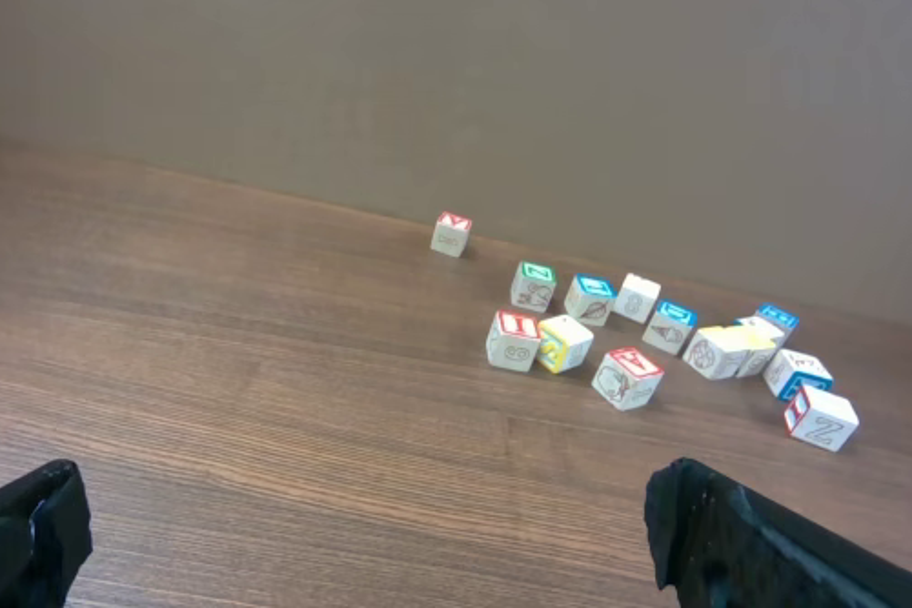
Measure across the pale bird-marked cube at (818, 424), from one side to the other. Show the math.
Actual span ≈ 3.6 cm
Opposite edges: (812, 442), (830, 394)
Span in the image = √((830 - 812)² + (442 - 394)²) = 51 px
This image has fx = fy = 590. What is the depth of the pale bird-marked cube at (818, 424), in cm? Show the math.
Depth = focal length · actual span / span in the image = 590 · 3.6 / 51 = 41.6 cm
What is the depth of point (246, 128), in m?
0.604
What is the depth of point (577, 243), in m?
0.633
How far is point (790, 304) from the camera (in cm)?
63.3
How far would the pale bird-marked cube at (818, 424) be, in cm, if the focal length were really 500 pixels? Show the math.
Depth = focal length · actual span / span in the image = 500 · 3.6 / 51 = 35.3 cm
